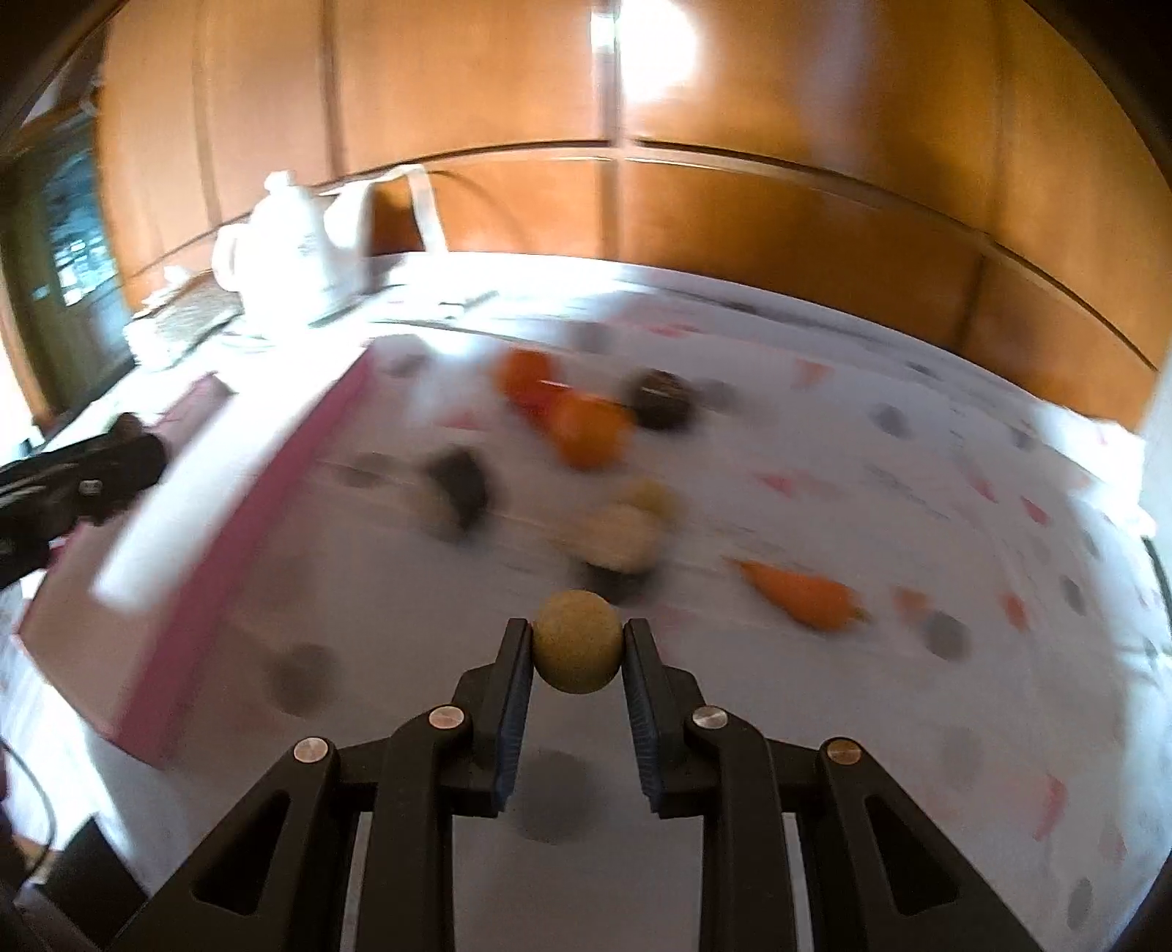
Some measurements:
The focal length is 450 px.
Q1. Reading the scene right to left like a line of text, which comes first, the small yellow round fruit at x=576, y=629 or the small carrot at x=820, y=603?
A1. the small carrot

Q2. Suppose the lens faces south horizontally: is the small carrot at x=820, y=603 more to the east or west of the image centre?
A2. west

Q3. If the small carrot at x=820, y=603 were picked up and set down right beside the small yellow round fruit at x=576, y=629, would it have moved mostly toward the camera or away from the camera?
A3. toward the camera

